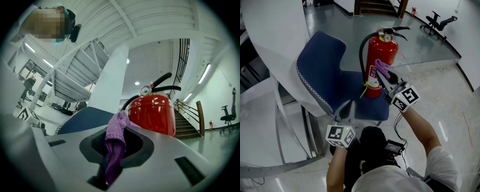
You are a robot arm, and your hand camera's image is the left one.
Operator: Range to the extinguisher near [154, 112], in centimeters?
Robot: approximately 9.7 centimeters
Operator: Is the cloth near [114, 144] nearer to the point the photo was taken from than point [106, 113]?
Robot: yes
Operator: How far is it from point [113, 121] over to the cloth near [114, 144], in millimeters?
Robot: approximately 39 millimeters
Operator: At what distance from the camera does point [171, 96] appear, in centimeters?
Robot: approximately 372.6 centimeters
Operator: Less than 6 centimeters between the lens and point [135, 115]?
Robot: no
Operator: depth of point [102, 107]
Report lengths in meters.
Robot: approximately 0.463 meters
